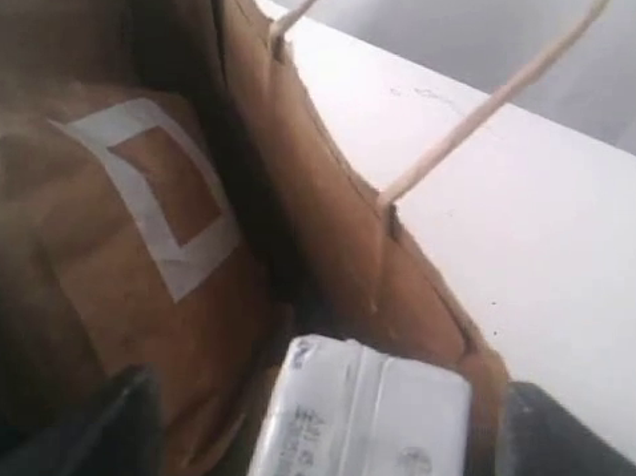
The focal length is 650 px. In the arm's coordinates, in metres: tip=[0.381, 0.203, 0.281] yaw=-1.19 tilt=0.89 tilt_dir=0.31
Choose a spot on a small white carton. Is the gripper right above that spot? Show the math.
Small white carton: pixel (357, 468)
Going straight down, the gripper lands at: (320, 451)
Offset right in the image ≈ 0.008 m
Offset up in the image ≈ -0.003 m
Image right, in the arm's axes = (cos(yaw), sin(yaw)) = (cos(-1.19), sin(-1.19)) = (0.372, -0.928)
Image up, in the arm's axes = (-sin(yaw), cos(yaw)) = (0.928, 0.372)
Move = offset right × image right + offset up × image up = 0.008 × (0.372, -0.928) + (-0.003) × (0.928, 0.372) = (0.000, -0.009) m
Goal = tip + move = (0.381, 0.203) + (0.000, -0.009) = (0.381, 0.194) m
Distance to move = √(0.000² + (-0.009)²) = 0.009 m
Lined up (within 0.02 m)? 0.009 < 0.02, so yes
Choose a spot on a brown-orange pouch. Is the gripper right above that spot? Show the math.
Brown-orange pouch: pixel (85, 251)
Going straight down, the gripper lands at: (320, 451)
Offset right in the image ≈ -0.065 m
Offset up in the image ≈ 0.058 m
Image right, in the arm's axes = (cos(yaw), sin(yaw)) = (cos(-1.19), sin(-1.19)) = (0.372, -0.928)
Image up, in the arm's axes = (-sin(yaw), cos(yaw)) = (0.928, 0.372)
Move = offset right × image right + offset up × image up = -0.065 × (0.372, -0.928) + 0.058 × (0.928, 0.372) = (0.030, 0.082) m
Goal = tip + move = (0.381, 0.203) + (0.030, 0.082) = (0.411, 0.285) m
Distance to move = √(0.030² + 0.082²) = 0.087 m
Lined up (within 0.02 m)? 0.087 ≥ 0.02, so no
